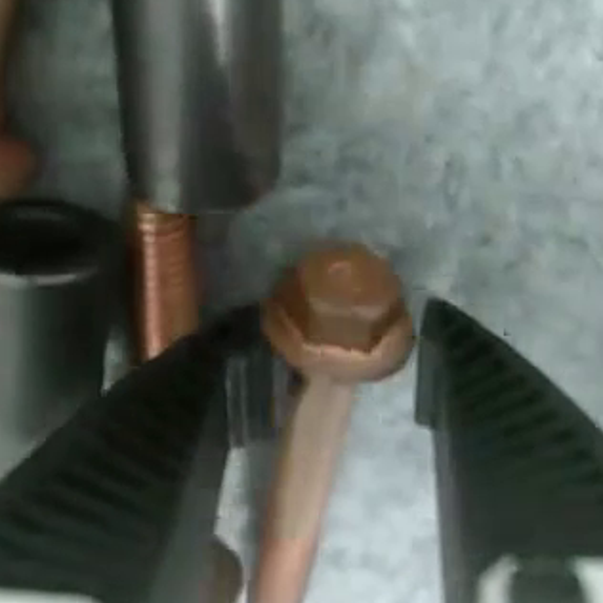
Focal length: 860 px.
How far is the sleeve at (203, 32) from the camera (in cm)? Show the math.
Actual size ≈ 1.8 cm
Opposite edges: (112, 34), (283, 31)
Apparent size = √((283 − 112)² + (34 − 31)²) = 171 px
Distance = focal length × actual size / apparent size = 860 × 1.8 / 171 = 9.1 cm
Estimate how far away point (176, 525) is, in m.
0.089
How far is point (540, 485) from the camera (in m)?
0.090
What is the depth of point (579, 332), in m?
0.132
